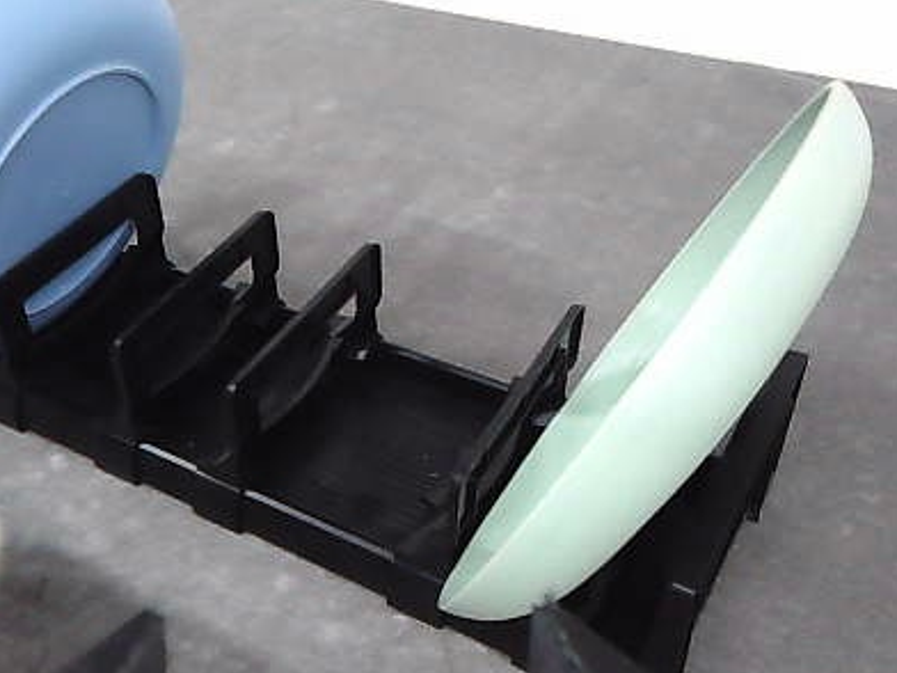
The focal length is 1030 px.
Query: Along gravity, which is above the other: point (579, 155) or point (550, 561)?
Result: Point (550, 561).
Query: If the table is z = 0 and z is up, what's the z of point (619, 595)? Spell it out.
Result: Five centimetres.
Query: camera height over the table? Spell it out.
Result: Thirty-three centimetres.
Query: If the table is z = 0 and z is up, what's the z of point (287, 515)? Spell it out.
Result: Two centimetres.
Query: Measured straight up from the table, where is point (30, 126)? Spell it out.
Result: Fourteen centimetres.
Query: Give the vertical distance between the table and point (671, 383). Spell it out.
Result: Sixteen centimetres.
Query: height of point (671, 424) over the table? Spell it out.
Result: Fifteen centimetres.
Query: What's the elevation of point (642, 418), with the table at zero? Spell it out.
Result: Fifteen centimetres.
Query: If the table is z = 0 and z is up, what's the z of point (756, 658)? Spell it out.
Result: Zero centimetres.
